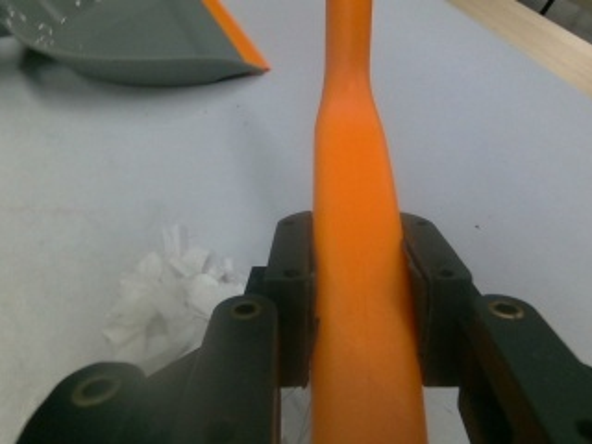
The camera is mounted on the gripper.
**please estimate depth for the spot at pixel (589,317)
(Unit: cm)**
17.3

**Camera-to-spot at pixel (287,191) range? (Unit: cm)**
22.1

**Tell me how far into the scene the spot at pixel (271,95) sits, measured from the camera. (Unit: cm)**
27.1

**I want the depth gap: how far behind the spot at pixel (443,315) is the spot at pixel (106,313)? (Unit: cm)**
10.7

